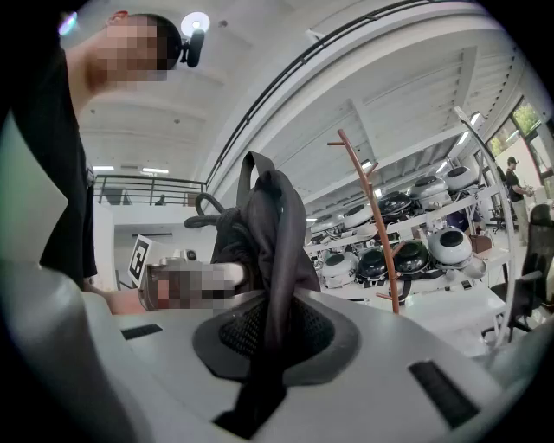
closer to camera (the spot at pixel x=332, y=140 vs the thinner strap at pixel x=281, y=252): thinner strap at pixel x=281, y=252
excess range of the spot at pixel x=162, y=236 relative to the spot at pixel x=331, y=119 (m): 1.83
camera range to the spot at pixel x=202, y=177 (m): 4.05
farther from viewpoint the spot at pixel x=344, y=242 vs the spot at pixel x=365, y=148: spot at pixel x=365, y=148
Distance (the thinner strap at pixel x=281, y=252, the spot at pixel x=202, y=177) (m): 5.01
camera depth of the spot at pixel x=233, y=182 (m): 2.03
